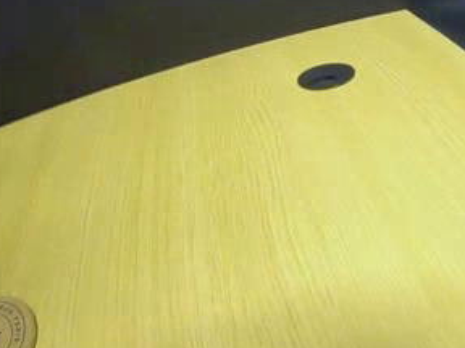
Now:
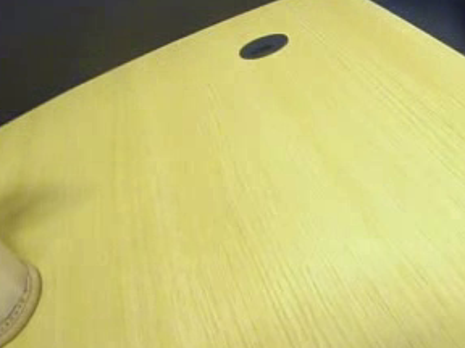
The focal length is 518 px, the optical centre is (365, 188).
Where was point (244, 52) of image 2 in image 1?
[303, 79]
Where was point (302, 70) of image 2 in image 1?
[363, 104]
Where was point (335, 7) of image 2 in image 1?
[404, 38]
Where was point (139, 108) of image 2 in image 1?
[174, 127]
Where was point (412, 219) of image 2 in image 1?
out of view
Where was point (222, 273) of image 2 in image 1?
out of view
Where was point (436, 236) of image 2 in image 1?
out of view
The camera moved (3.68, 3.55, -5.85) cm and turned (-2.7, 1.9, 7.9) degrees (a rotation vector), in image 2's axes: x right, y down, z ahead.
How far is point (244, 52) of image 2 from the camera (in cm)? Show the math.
In image 1: (303, 79)
Lens distortion: too large to triangulate
Depth ≈ 52.1 cm
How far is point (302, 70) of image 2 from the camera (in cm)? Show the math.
In image 1: (363, 104)
Lens distortion: too large to triangulate
Depth ≈ 46.1 cm
